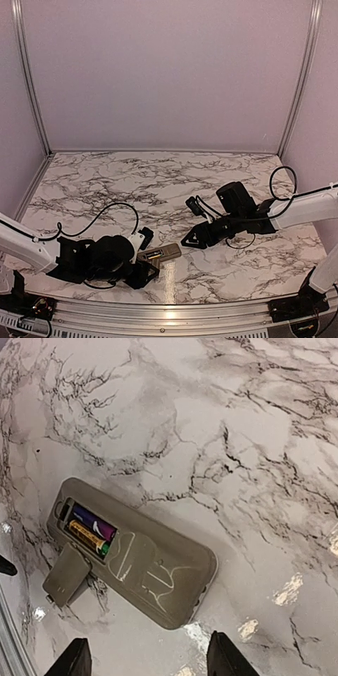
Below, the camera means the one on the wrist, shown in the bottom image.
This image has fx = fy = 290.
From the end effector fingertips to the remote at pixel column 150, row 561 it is 57 mm.
